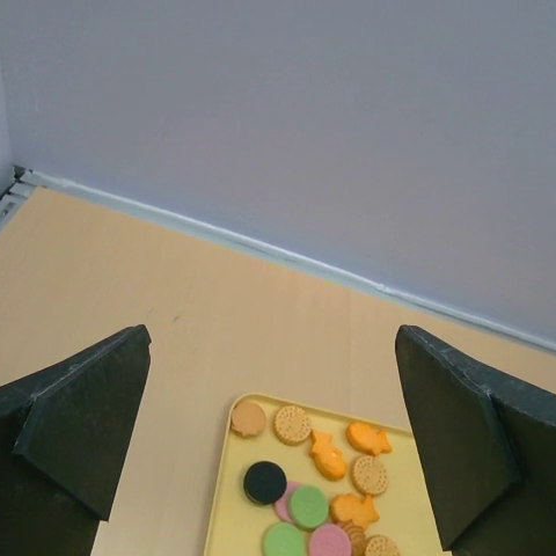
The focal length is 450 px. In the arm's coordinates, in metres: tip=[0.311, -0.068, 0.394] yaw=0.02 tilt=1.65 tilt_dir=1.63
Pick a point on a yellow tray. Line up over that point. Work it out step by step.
Yellow tray: at (239, 521)
Going straight down, the gripper lands: below the image
Error right in the image ≈ 0.090 m
Error up in the image ≈ 0.055 m
Image right, in the arm's axes = (cos(yaw), sin(yaw)) = (cos(0.02), sin(0.02)) = (1.000, 0.020)
Image up, in the arm's axes = (-sin(yaw), cos(yaw)) = (-0.020, 1.000)
Move = error right × image right + error up × image up = 0.090 × (1.000, 0.020) + 0.055 × (-0.020, 1.000) = (0.089, 0.057) m
Target = tip + move = (0.311, -0.068) + (0.089, 0.057) = (0.400, -0.011) m
Distance to move = √(0.089² + 0.057²) = 0.106 m
Lined up already (within 0.02 m)? 0.106 ≥ 0.02, so no
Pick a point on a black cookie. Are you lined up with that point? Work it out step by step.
Black cookie: at (265, 481)
Going straight down, the gripper lands: below the image
Error right in the image ≈ 0.113 m
Error up in the image ≈ 0.095 m
Image right, in the arm's axes = (cos(yaw), sin(yaw)) = (cos(0.02), sin(0.02)) = (1.000, 0.020)
Image up, in the arm's axes = (-sin(yaw), cos(yaw)) = (-0.020, 1.000)
Move = error right × image right + error up × image up = 0.113 × (1.000, 0.020) + 0.095 × (-0.020, 1.000) = (0.111, 0.097) m
Target = tip + move = (0.311, -0.068) + (0.111, 0.097) = (0.422, 0.029) m
Distance to move = √(0.111² + 0.097²) = 0.147 m
Lined up (within 0.02 m)? 0.147 ≥ 0.02, so no
